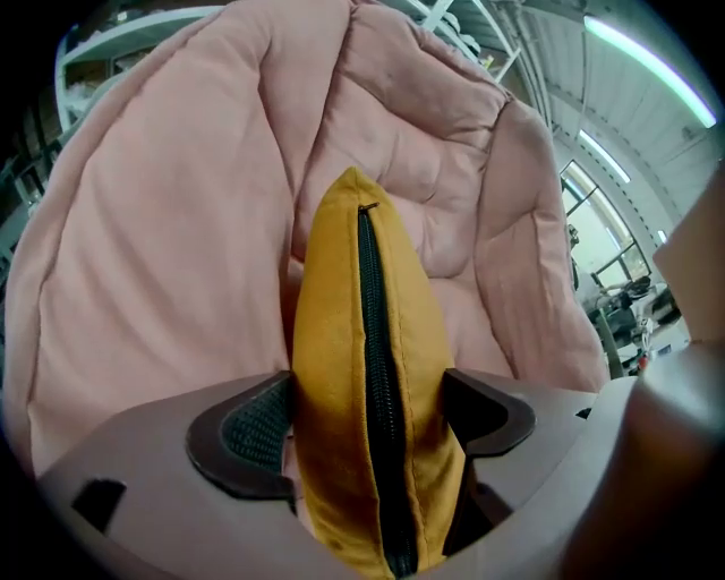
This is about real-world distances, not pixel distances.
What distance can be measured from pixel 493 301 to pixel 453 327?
10.3 centimetres

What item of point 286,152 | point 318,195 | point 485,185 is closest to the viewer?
point 286,152

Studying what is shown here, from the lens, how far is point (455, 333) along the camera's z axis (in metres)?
0.271

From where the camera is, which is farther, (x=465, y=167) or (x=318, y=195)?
(x=465, y=167)

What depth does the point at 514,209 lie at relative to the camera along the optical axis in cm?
26.8

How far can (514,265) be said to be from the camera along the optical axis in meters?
0.261

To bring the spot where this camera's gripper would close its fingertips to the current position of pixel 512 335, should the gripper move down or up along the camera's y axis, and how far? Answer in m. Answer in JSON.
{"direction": "down", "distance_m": 0.030}

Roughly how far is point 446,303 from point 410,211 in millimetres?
183

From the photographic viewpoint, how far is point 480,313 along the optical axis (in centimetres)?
29.2

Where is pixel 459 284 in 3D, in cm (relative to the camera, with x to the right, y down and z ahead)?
(19.3, -0.9, 32.3)

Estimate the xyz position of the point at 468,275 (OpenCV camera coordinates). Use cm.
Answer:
(22.2, -2.9, 33.3)

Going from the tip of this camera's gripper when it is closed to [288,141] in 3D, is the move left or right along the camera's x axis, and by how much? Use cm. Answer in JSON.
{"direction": "left", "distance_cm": 8.8}

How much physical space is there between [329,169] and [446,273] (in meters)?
0.285

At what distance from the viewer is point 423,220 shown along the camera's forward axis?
0.994 ft

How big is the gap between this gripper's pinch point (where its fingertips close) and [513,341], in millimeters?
291

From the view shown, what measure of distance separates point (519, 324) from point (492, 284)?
0.092 m

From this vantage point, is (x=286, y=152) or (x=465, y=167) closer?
(x=286, y=152)

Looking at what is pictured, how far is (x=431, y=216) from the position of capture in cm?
30.4

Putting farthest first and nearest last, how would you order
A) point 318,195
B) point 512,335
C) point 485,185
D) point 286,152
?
point 485,185
point 512,335
point 318,195
point 286,152

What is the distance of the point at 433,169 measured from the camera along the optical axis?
269mm

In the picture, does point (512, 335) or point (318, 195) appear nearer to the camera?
point (318, 195)

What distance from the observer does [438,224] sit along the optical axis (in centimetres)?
30.6

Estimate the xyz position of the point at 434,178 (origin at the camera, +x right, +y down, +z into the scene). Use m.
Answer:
(0.131, -0.209, 0.276)

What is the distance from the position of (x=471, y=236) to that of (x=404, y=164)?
0.658ft

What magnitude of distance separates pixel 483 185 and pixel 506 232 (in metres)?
0.115

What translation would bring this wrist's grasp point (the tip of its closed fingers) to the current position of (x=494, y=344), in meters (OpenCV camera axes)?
(0.232, 0.050, 0.155)

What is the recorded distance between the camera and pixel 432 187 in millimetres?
284
